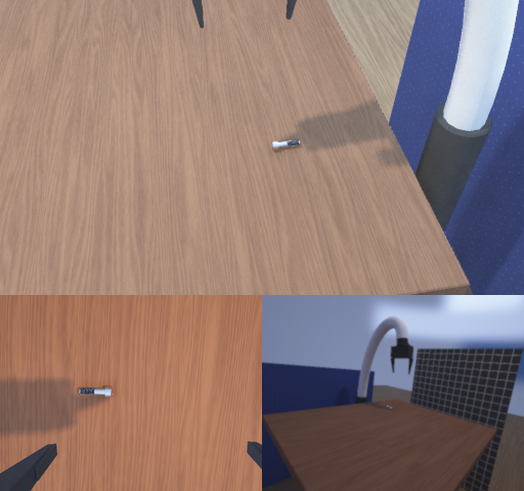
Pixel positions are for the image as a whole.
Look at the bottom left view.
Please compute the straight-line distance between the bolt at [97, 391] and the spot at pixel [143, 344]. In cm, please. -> 9.1 cm.
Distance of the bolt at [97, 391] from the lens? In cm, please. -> 37.5 cm.
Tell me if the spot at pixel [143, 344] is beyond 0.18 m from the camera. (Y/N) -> Y.
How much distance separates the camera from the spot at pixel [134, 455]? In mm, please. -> 399 mm.
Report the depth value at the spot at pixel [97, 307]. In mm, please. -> 374 mm.
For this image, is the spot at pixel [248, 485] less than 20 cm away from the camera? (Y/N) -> N.
